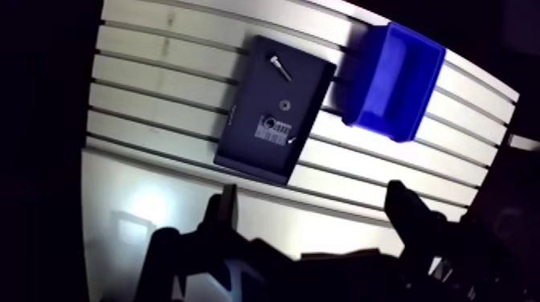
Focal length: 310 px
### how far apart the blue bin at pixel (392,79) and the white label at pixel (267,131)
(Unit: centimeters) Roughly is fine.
22 cm

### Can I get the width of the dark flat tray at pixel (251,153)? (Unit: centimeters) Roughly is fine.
13 cm

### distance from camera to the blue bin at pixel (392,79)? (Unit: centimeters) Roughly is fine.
46 cm

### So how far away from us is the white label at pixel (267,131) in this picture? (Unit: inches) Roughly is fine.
19 in

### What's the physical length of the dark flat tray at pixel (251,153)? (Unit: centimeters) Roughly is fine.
21 cm

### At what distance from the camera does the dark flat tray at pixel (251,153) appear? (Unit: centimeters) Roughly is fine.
50 cm

